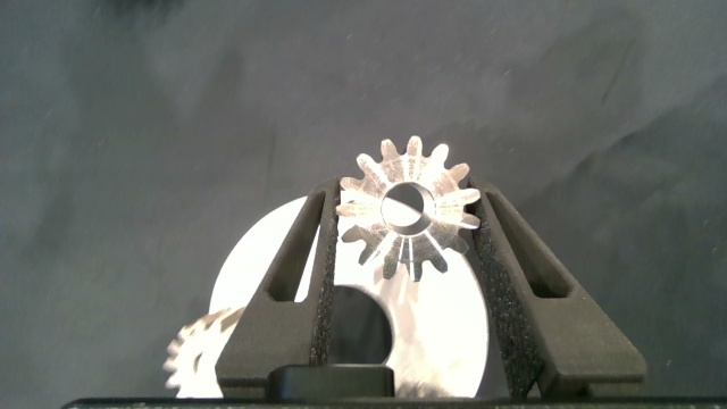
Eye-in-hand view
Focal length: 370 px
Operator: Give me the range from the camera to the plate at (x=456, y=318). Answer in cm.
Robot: 17.2
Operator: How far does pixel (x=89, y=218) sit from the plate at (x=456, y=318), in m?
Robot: 0.204
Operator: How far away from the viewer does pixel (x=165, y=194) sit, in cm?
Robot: 19.7
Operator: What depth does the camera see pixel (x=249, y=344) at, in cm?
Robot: 6.8
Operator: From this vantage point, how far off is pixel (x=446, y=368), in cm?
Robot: 17.4
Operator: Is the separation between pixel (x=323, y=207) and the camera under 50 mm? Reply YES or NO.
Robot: NO
